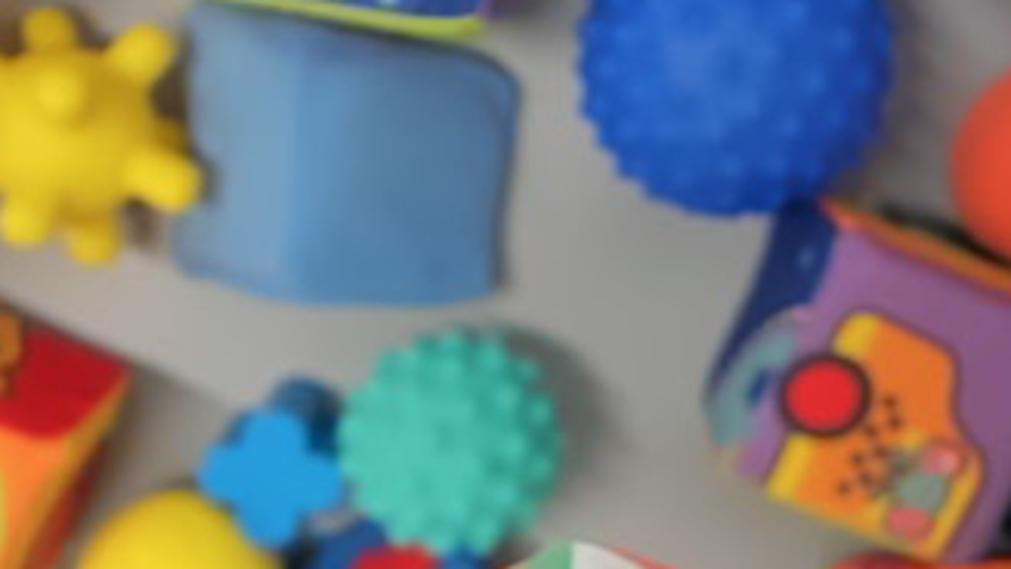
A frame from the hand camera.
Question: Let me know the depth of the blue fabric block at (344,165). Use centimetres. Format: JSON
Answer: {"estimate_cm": 43.8}

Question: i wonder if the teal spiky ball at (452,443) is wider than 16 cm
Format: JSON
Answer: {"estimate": false}

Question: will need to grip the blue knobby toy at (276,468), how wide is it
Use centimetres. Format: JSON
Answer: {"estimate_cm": 4.6}

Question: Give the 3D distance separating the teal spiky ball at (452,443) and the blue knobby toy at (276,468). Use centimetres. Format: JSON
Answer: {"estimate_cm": 5.8}

